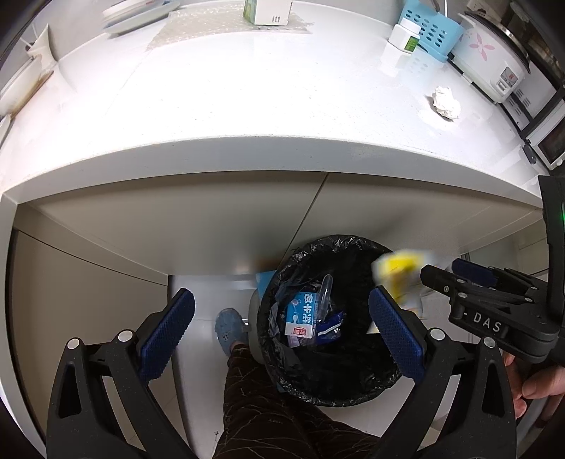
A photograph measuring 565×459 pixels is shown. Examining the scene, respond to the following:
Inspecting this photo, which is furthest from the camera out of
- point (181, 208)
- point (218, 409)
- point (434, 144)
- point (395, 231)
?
point (218, 409)

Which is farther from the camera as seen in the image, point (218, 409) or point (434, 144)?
point (218, 409)

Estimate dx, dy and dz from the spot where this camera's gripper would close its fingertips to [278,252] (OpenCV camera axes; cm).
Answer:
(-0.4, 1.2, 35.8)

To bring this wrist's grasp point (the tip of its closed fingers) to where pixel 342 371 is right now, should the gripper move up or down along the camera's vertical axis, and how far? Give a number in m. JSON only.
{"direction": "down", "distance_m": 0.231}

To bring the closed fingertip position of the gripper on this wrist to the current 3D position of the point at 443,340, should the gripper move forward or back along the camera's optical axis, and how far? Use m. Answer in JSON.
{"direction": "back", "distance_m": 0.073}

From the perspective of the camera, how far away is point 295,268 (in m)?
0.321

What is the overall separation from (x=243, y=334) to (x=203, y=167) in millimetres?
797

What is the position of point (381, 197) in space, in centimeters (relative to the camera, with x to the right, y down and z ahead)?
(12.8, -4.4, 25.1)

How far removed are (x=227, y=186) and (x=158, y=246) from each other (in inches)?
10.90

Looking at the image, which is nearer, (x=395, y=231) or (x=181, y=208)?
(x=181, y=208)

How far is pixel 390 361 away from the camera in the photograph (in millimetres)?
296

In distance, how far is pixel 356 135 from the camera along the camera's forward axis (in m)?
0.133

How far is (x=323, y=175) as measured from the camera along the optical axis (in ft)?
0.679

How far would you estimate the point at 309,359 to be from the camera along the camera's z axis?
0.418 meters

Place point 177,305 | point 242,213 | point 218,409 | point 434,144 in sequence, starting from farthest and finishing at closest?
point 218,409 → point 242,213 → point 434,144 → point 177,305

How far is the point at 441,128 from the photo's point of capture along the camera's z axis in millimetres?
159

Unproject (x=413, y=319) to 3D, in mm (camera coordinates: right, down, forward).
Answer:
(58, 38, 76)

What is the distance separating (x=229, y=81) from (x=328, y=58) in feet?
0.377

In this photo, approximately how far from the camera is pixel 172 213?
0.258 m

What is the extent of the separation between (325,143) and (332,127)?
14 mm

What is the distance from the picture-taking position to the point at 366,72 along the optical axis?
171mm

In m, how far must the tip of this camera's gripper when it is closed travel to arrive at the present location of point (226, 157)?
0.094

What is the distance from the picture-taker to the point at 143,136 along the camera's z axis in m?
0.117

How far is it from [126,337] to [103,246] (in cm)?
45.7

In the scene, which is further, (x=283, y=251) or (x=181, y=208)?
(x=283, y=251)

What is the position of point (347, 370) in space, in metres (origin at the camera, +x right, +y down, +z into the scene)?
(0.127, 0.262, 0.335)

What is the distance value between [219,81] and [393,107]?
6.01 inches
